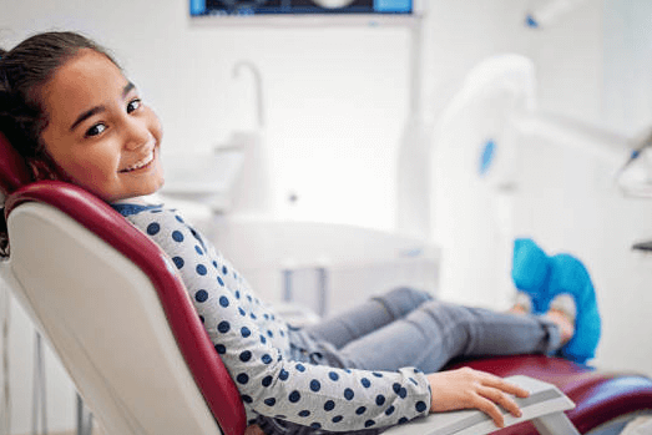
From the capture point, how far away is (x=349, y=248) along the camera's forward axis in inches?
72.7

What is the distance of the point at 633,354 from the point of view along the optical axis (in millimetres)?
2301

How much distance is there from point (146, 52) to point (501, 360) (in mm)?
1505

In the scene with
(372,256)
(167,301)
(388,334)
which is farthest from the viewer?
(372,256)

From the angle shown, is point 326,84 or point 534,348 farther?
point 326,84

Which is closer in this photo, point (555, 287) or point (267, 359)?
point (267, 359)

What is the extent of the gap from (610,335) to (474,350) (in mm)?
1445

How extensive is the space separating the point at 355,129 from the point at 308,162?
228 millimetres

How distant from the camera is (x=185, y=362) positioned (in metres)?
0.72

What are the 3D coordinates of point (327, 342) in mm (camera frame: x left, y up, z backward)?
(-2, -242, -1226)

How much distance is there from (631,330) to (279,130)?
4.88 feet

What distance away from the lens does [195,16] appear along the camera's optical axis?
1907mm

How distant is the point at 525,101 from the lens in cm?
193

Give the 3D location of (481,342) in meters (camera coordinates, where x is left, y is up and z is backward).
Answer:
(-0.30, -0.24, -1.20)

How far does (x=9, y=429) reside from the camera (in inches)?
76.7

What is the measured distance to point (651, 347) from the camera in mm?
2214

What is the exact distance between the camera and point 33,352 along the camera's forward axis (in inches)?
79.8

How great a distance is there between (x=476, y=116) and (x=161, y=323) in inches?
84.8

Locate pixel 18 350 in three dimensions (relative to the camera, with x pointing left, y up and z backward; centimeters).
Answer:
(98, -42, -201)

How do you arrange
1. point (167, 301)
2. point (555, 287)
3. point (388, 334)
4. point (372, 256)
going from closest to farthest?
point (167, 301) → point (388, 334) → point (555, 287) → point (372, 256)

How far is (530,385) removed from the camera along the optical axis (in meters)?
0.87

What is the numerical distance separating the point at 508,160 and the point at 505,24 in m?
0.89

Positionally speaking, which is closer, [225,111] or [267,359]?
[267,359]
